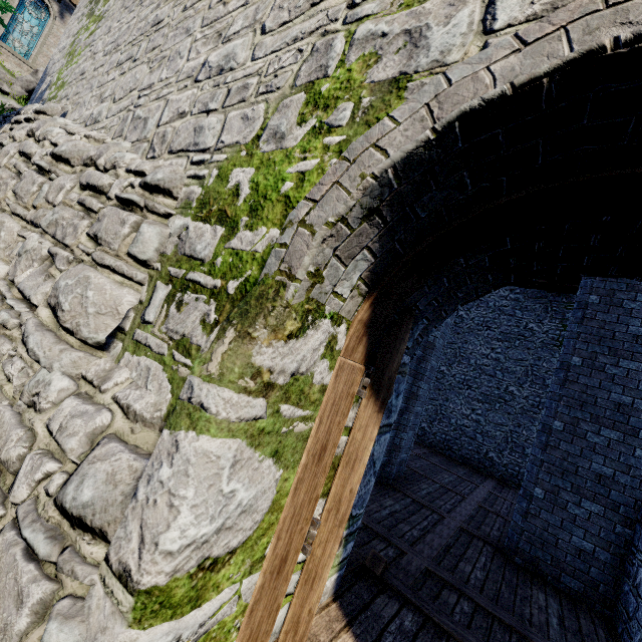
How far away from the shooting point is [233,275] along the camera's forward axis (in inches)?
84.5

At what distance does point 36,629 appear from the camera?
5.35ft

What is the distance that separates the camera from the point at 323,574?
239 cm

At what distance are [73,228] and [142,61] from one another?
3.23m

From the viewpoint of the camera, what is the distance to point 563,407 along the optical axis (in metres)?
7.10

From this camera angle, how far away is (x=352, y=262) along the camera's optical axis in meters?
1.94

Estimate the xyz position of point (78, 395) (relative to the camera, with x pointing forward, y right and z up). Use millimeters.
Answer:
(2385, -1800, -555)

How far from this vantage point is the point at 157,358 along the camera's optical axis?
234 cm

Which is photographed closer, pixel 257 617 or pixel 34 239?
pixel 257 617

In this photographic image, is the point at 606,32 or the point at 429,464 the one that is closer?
the point at 606,32

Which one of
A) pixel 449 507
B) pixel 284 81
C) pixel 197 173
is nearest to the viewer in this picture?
pixel 284 81

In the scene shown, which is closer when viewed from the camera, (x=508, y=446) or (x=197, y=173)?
(x=197, y=173)

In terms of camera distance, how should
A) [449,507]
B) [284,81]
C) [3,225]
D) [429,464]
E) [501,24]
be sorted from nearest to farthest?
1. [501,24]
2. [284,81]
3. [3,225]
4. [449,507]
5. [429,464]

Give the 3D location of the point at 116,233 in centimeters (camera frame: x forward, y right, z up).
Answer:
(288, -183, 79)

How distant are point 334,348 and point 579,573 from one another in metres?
7.99

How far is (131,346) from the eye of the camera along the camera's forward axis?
2.59 m

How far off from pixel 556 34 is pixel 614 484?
827cm

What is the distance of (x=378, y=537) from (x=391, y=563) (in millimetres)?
663

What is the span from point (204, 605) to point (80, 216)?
144 inches

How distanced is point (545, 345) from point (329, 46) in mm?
18191

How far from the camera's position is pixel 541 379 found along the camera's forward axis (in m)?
15.9

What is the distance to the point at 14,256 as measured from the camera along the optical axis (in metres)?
3.72

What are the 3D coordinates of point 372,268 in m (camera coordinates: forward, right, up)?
(2.08, 0.34, 0.34)
